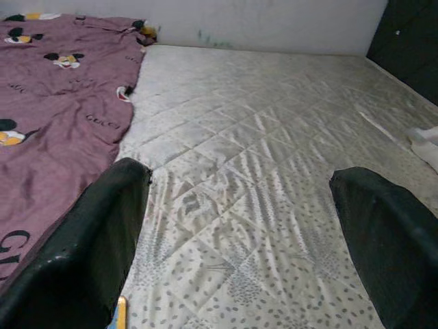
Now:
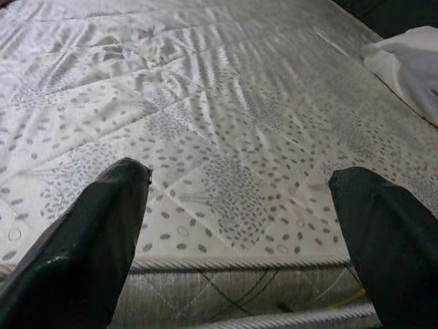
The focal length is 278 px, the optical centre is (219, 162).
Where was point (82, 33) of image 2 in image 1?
[165, 185]
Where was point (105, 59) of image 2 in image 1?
[186, 213]
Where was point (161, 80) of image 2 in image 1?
[232, 229]
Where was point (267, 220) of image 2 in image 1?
out of view
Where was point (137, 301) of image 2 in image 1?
out of view
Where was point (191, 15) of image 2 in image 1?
[244, 132]
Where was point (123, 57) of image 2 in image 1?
[199, 206]
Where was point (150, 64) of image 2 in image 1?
[220, 208]
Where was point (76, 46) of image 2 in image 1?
[164, 203]
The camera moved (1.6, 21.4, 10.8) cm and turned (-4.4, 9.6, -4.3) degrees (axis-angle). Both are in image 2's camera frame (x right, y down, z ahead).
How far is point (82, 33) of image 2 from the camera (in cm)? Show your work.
Match in image 1: (165, 185)
Lens distortion: small
Corrected for the turn = (165, 185) rotated by (4.4, -9.6, 4.3) degrees = (114, 158)
Disparity in y = 158 - 33 = 125 px
Pixels from centre = 158 - 162 = -4 px
Depth = (focal length * move down - pixels from centre * move ahead) / disparity = (278 * 21.4 - (-4) * 10.8) / 125 = (5949.2 - (-43.2)) / 125 = 5992.4 / 125 = 47.9 cm
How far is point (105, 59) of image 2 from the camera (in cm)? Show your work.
Match in image 1: (186, 213)
Lens distortion: small
Corrected for the turn = (186, 213) rotated by (4.4, -9.6, 4.3) degrees = (135, 188)
Disparity in y = 188 - 59 = 129 px
Pixels from centre = 188 - 162 = 26 px
Depth = (focal length * move down - pixels from centre * move ahead) / disparity = (278 * 21.4 - 26 * 10.8) / 129 = (5949.2 - 280.8) / 129 = 5668.4 / 129 = 43.9 cm
